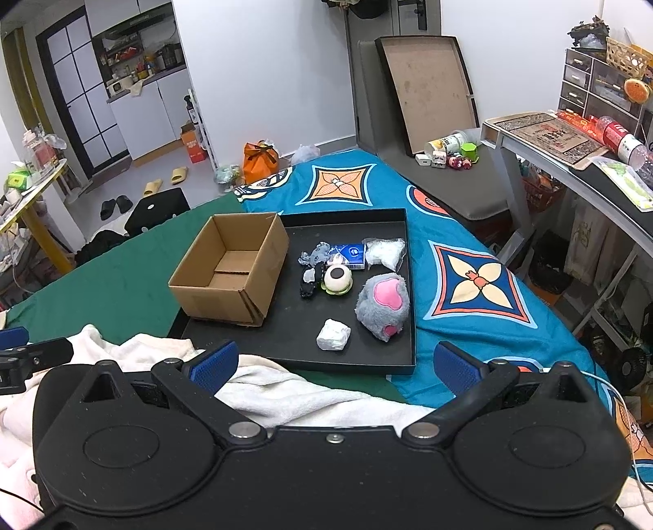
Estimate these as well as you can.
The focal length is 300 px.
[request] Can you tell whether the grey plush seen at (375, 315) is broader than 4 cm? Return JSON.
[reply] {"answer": true}
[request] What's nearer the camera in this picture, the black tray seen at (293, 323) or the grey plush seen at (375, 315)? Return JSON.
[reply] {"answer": "grey plush"}
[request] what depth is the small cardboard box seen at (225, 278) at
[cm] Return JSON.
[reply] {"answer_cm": 57.5}
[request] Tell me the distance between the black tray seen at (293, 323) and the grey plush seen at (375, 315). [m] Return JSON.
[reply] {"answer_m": 0.147}
